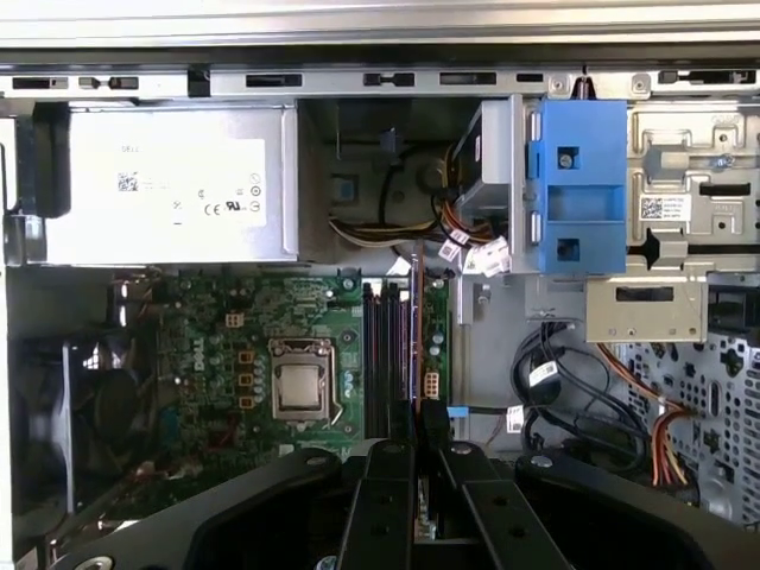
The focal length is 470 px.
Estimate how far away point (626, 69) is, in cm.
22.1
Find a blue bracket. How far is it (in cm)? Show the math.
Pixel: (576, 163)
Edges: (577, 100), (577, 274)
Apparent size = 274 − 100 = 174 px
Physical size ≈ 8.2 cm
Depth = focal length × physical size ÷ apparent size = 470 × 8.2 ÷ 174 = 22.1 cm
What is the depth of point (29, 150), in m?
0.22
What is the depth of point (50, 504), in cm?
25.2
